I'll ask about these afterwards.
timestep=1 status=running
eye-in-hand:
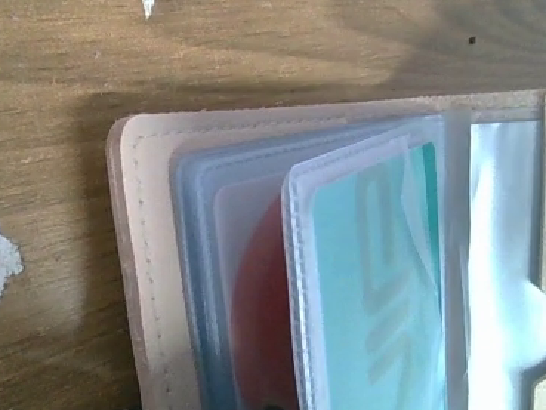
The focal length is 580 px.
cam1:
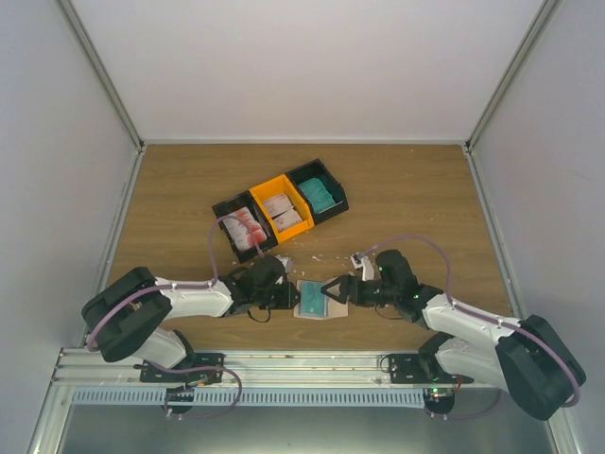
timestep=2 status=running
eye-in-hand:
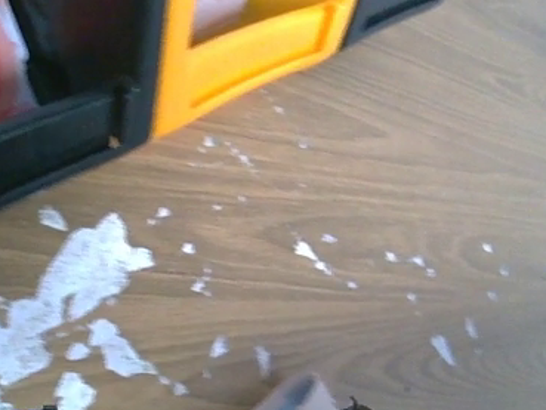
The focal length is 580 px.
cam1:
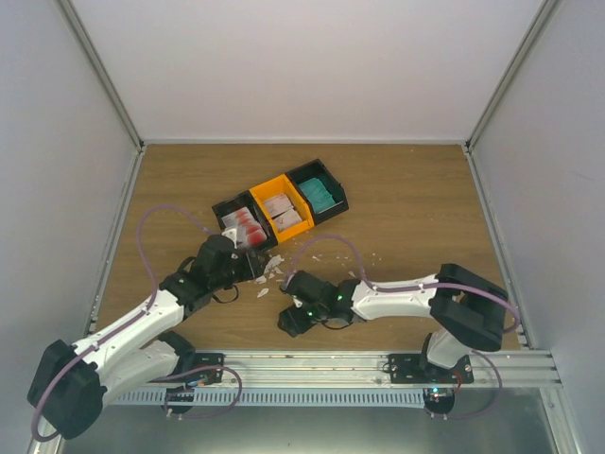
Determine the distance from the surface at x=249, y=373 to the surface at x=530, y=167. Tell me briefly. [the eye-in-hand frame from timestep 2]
approx 32.5 centimetres
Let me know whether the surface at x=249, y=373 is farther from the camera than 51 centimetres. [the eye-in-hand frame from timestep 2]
no
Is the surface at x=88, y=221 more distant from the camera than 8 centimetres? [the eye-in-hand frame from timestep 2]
yes
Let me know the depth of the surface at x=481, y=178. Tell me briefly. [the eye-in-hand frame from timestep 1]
Somewhere near 12.4 centimetres.
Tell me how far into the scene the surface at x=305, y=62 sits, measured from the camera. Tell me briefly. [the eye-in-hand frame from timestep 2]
Approximately 26.2 centimetres.
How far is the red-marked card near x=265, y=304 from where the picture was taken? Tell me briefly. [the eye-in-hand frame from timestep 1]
Depth: 9.3 centimetres.
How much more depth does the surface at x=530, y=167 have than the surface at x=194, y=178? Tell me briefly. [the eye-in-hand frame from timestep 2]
Around 22.8 centimetres, I think.
